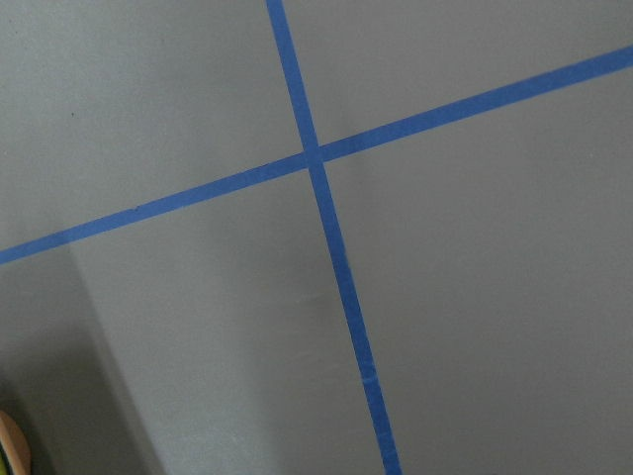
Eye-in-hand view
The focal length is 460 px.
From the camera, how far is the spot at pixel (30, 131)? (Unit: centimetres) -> I'd say 34.2 cm.
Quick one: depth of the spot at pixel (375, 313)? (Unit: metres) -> 0.275 m or so.
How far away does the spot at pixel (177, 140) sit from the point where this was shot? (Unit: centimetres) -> The camera is 30.6 cm from the spot at pixel (177, 140).
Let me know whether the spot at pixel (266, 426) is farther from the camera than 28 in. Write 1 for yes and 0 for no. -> 0
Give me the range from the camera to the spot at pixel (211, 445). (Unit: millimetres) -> That's 313 mm.
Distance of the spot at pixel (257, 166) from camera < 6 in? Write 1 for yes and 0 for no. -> 0
